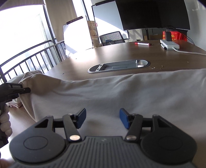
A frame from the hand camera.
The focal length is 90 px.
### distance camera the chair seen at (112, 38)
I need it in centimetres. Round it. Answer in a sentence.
In this image, the depth of the chair seen at (112, 38) is roughly 149 cm.

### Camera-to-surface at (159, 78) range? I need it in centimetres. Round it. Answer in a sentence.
The distance from the camera to the surface at (159, 78) is 19 cm.

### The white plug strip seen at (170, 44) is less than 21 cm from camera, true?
No

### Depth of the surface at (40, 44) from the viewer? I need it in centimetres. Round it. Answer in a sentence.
The photo places the surface at (40, 44) at a depth of 152 cm.

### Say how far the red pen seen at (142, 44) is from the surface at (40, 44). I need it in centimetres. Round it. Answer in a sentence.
distance from the red pen seen at (142, 44) to the surface at (40, 44) is roughly 193 cm

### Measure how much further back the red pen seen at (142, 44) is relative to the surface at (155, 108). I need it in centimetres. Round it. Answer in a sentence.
The camera's distance to the red pen seen at (142, 44) is greater than its distance to the surface at (155, 108) by 44 cm.

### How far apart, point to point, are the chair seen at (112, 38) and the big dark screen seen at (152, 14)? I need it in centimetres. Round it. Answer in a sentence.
The estimated distance from the big dark screen seen at (152, 14) to the chair seen at (112, 38) is 86 cm.

